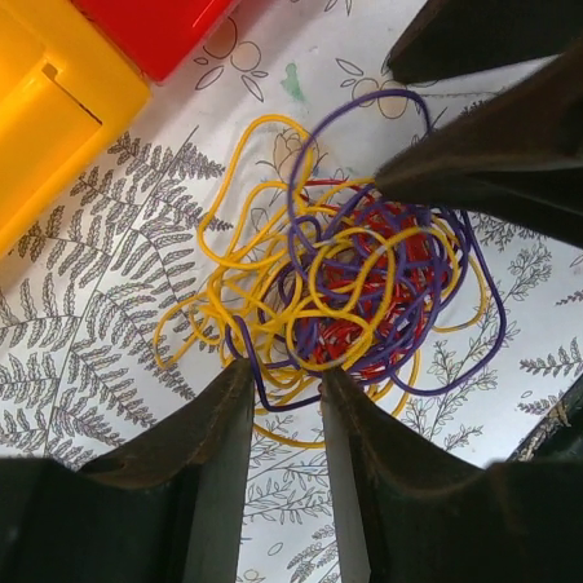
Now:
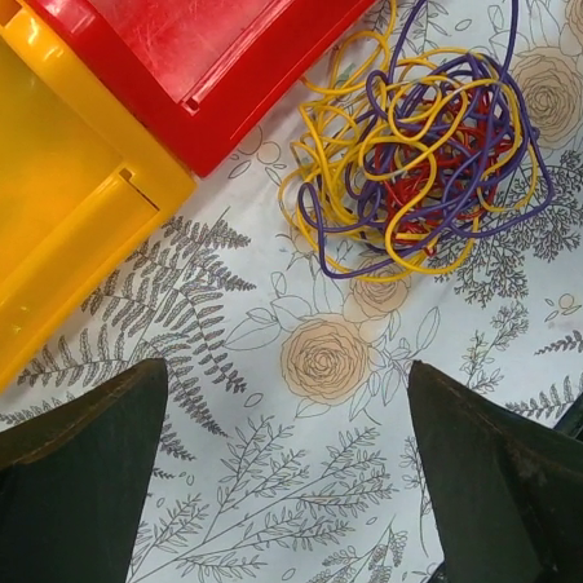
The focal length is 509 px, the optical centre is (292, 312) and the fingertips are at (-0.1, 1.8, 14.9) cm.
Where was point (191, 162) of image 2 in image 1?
[144, 60]
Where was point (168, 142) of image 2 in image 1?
[107, 27]
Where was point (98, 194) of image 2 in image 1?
[16, 99]
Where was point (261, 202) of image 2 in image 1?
[238, 120]
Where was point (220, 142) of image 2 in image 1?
[179, 32]
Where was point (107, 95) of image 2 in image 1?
out of view
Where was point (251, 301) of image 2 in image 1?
[227, 244]
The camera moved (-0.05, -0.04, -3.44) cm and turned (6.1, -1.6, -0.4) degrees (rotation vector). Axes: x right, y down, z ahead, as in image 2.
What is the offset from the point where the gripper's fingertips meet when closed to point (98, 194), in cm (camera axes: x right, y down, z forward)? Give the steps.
Match in image 1: (16, 99)
Lens distortion: small
Corrected for the turn = (16, 99) rotated by (-6.1, 1.6, 0.4) degrees = (45, 161)
Disparity in x = 45 - 98 = -53 px
Pixels from centre = 45 - 292 = -247 px
Depth = (focal length · move right - pixels from centre · move ahead) / disparity = (509 · (-0.05) - (-247) · (-3.44)) / (-53) = (-25.45 - 849.68) / (-53) = -875.13 / (-53) = 16.5 cm
Right of the camera = (x - centre x) · depth / focal length = (98 - 292) · 16.5 / 509 = -6.3 cm
Down from the camera = (y - centre y) · depth / focal length = (194 - 312) · 16.5 / 509 = -3.8 cm
From the fingertips = (right, down, depth) - fingertips = (-6.3, -3.8, 16.5) - (-0.1, 1.8, 14.9) = (-6.2, -5.6, 1.6) cm
If I closed now, would that point be between the fingertips? no
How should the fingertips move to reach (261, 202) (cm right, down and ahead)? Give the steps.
Match in image 1: (238, 120)
Lens distortion: small
Corrected for the turn = (238, 120) rotated by (-6.1, 1.6, 0.4) degrees = (255, 180)
Disparity in y = 180 - 202 = -22 px
Pixels from centre = 180 - 312 = -132 px
Depth = (focal length · move down - pixels from centre · move ahead) / disparity = (509 · (-0.04) - (-132) · (-3.44)) / (-22) = (-20.36 - 454.08) / (-22) = -474.44 / (-22) = 21.6 cm
Right of the camera = (x - centre x) · depth / focal length = (261 - 292) · 21.6 / 509 = -1.3 cm
Down from the camera = (y - centre y) · depth / focal length = (202 - 312) · 21.6 / 509 = -4.7 cm
From the fingertips = (right, down, depth) - fingertips = (-1.3, -4.7, 21.6) - (-0.1, 1.8, 14.9) = (-1.2, -6.5, 6.7) cm
If I closed now, would that point be between the fingertips? no
